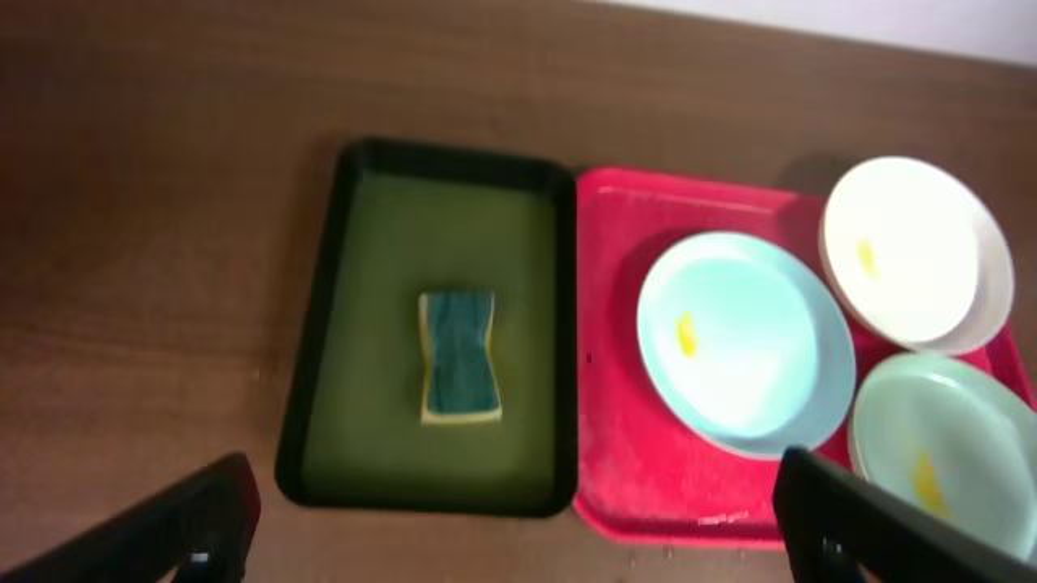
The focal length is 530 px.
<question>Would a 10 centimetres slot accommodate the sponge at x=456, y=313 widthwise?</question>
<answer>Yes</answer>
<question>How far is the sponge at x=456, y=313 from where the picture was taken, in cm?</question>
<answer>38.0 centimetres</answer>
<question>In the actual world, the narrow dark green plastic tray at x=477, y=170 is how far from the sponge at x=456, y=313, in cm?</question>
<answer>13.1 centimetres</answer>
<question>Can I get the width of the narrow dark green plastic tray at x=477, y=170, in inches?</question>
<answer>7.5 inches</answer>
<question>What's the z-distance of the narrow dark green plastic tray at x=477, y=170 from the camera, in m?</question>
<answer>0.440 metres</answer>
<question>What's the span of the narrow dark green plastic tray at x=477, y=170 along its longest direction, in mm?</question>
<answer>273 millimetres</answer>
